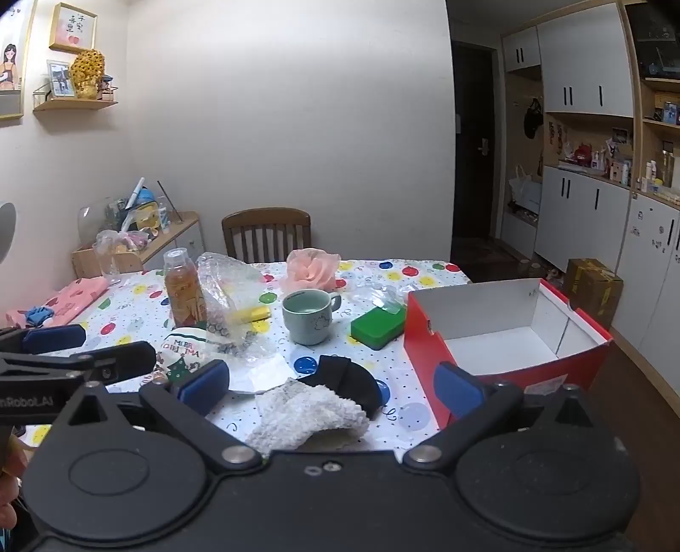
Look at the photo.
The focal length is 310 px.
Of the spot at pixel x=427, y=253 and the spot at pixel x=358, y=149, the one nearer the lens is the spot at pixel x=358, y=149.
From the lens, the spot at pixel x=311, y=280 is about 26.8 inches away.
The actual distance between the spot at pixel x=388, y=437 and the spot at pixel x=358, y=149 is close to 51.0 inches.
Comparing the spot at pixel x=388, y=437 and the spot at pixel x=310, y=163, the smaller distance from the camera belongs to the spot at pixel x=388, y=437.
